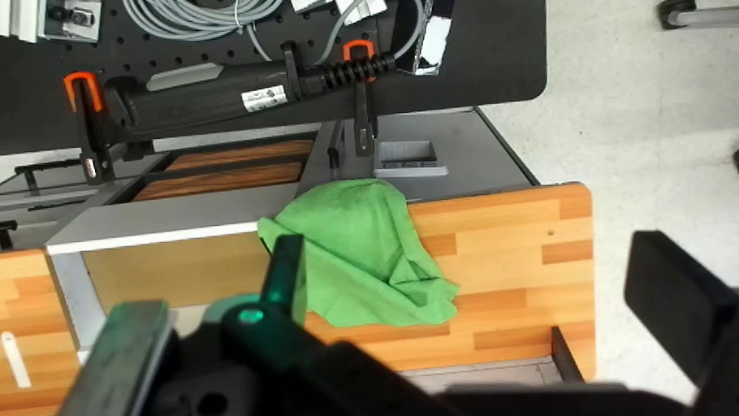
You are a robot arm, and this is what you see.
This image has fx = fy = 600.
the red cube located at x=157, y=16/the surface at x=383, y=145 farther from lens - Not found
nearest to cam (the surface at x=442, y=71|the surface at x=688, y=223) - The surface at x=442, y=71
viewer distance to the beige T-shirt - Not in this picture
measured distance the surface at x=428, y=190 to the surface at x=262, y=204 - 24.4 centimetres
